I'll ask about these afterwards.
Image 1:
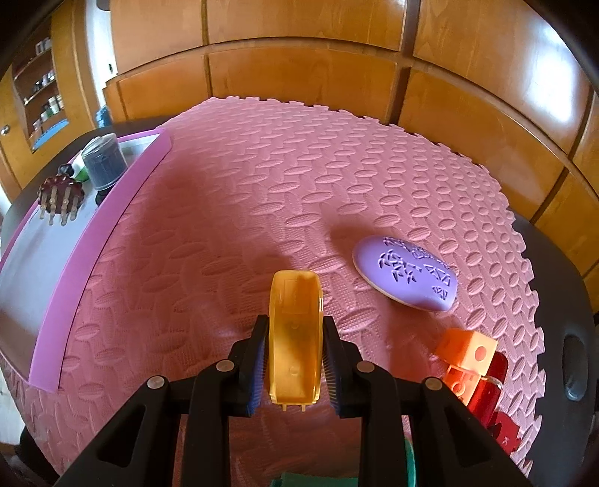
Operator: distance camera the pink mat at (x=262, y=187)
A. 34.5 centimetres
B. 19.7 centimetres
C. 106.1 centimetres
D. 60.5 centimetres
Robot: B
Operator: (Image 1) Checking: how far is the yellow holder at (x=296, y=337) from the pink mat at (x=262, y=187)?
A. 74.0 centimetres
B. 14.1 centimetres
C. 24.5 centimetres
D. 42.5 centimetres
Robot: B
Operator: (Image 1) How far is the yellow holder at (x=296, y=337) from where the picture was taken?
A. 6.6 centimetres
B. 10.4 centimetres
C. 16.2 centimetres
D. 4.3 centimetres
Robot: B
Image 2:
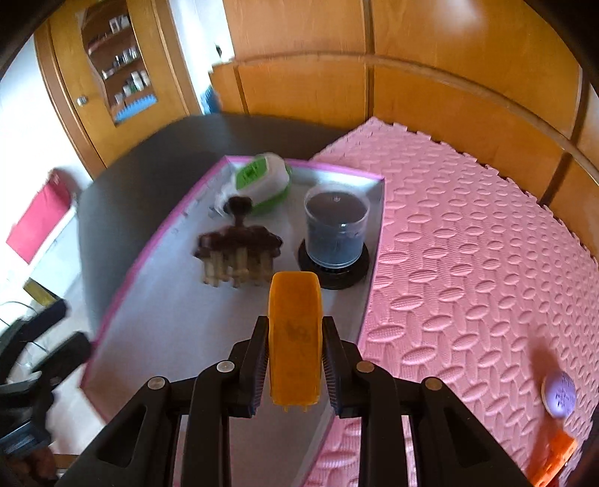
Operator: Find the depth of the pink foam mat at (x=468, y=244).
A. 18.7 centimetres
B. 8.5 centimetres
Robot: A
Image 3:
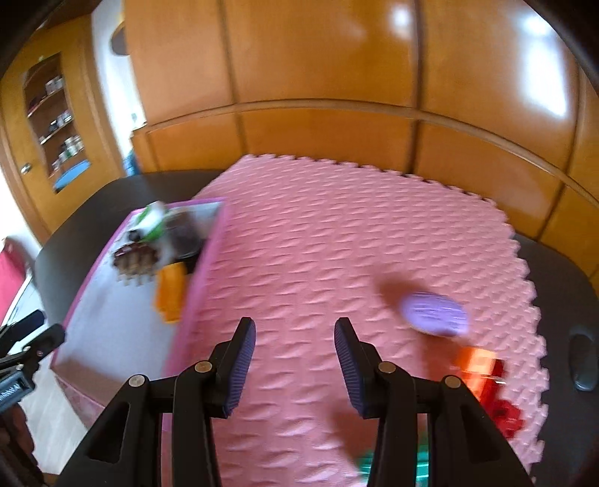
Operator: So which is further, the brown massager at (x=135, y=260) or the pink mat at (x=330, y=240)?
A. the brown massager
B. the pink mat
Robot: B
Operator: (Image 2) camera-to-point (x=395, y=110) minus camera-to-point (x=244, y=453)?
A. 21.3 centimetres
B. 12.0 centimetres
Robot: A
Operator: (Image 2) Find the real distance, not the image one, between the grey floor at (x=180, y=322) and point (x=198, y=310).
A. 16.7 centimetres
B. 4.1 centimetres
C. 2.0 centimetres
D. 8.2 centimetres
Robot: C
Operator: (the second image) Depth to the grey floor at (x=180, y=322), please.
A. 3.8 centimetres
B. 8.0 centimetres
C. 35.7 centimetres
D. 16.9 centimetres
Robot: D
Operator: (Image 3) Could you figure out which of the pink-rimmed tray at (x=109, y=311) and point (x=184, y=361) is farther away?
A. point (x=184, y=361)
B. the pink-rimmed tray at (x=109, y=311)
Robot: B
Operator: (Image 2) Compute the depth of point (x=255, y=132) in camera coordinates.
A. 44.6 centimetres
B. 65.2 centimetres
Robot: A
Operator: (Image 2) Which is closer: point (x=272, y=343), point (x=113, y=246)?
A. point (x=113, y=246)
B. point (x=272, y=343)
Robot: B
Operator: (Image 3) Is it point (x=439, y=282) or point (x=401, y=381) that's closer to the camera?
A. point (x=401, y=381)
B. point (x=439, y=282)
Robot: A
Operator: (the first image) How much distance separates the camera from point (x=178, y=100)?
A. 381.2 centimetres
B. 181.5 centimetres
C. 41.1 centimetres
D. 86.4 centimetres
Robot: C
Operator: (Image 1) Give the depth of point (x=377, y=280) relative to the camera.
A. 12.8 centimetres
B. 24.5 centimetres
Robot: A
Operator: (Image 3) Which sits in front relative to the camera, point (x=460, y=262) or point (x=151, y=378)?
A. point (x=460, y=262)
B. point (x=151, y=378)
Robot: B
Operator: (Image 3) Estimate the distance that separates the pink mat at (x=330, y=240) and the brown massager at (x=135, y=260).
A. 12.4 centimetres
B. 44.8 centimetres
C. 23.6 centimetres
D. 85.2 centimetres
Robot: C
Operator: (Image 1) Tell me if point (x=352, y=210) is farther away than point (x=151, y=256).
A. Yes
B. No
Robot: A
